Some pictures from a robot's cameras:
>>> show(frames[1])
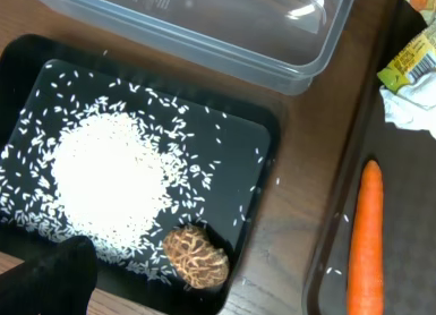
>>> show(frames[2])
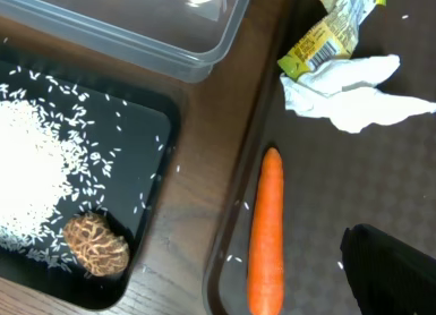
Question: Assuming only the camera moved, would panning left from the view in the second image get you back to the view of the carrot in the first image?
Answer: Yes.

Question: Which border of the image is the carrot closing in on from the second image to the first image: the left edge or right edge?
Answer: Right edge.

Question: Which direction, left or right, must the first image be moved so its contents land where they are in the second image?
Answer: Left.

